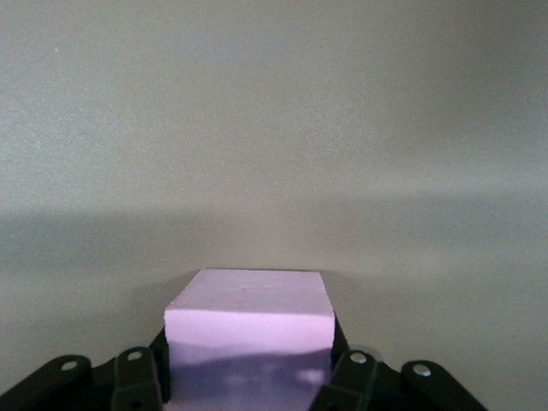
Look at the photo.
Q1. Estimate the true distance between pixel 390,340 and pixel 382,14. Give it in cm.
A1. 18

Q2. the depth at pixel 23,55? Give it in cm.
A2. 16

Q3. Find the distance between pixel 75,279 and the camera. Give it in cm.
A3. 17

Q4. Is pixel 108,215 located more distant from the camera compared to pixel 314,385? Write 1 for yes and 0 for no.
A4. 1

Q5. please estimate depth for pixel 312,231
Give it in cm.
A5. 18

